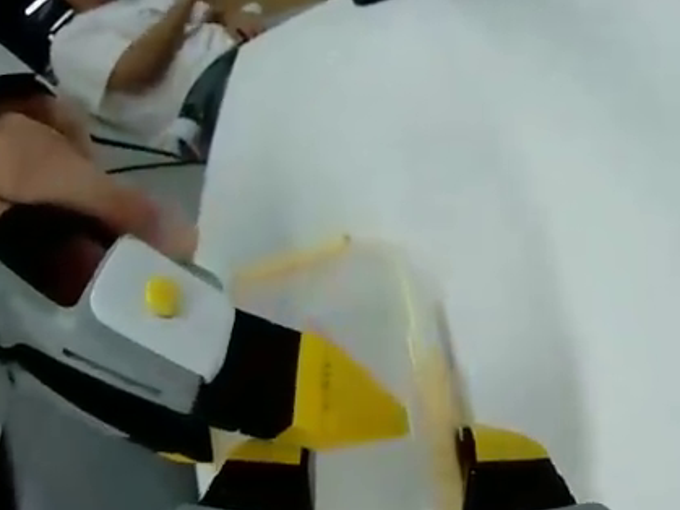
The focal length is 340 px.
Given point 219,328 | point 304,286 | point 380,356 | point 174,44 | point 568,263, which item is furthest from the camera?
point 174,44

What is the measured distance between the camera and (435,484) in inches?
6.24

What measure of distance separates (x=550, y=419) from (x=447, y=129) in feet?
0.69

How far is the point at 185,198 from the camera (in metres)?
0.37

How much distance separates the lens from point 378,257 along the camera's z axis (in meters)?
0.23

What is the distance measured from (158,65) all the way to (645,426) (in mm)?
948

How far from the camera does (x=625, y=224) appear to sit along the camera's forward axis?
0.510 ft

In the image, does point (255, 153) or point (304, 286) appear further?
point (255, 153)

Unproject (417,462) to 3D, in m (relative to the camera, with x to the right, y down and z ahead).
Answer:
(0.042, 0.119, 0.168)

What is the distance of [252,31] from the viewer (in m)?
0.69

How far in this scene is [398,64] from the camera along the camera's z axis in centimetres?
29.1

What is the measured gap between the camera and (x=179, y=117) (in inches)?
26.78

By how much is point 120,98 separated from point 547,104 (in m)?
0.82

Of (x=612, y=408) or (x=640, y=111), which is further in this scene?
(x=640, y=111)

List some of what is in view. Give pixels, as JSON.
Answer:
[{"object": "seated person", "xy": [143, 21]}]

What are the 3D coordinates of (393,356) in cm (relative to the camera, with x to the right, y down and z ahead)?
(3.1, 6.1, 19.8)

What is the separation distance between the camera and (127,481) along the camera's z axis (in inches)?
8.12

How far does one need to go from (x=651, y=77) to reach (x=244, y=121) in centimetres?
41.9
